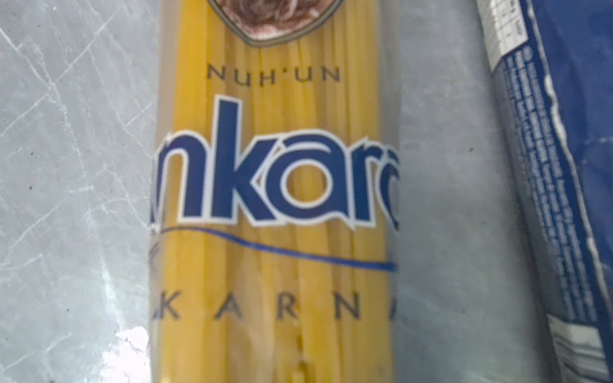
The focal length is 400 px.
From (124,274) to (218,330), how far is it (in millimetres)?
113

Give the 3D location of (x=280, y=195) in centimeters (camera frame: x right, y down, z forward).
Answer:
(-0.5, 0.0, 6.8)

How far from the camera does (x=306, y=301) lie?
6.4 centimetres

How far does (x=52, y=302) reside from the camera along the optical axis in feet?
0.53

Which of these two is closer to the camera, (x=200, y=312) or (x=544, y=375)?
(x=200, y=312)

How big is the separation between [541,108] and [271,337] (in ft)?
0.30

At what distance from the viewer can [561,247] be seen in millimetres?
108

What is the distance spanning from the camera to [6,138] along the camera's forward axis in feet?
0.57

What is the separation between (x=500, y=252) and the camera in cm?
13.6

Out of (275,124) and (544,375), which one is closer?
(275,124)

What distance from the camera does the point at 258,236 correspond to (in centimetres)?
6.6

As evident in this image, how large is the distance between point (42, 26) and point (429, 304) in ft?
0.65

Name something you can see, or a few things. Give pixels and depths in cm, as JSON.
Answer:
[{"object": "ankara bag", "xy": [276, 184], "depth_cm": 6.8}]

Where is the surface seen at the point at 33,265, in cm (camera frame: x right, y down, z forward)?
(-11.5, 2.9, 16.5)

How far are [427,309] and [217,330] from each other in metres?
0.10

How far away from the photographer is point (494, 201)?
0.451ft

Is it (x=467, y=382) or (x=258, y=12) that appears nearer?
(x=258, y=12)

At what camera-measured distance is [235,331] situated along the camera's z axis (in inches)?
2.44
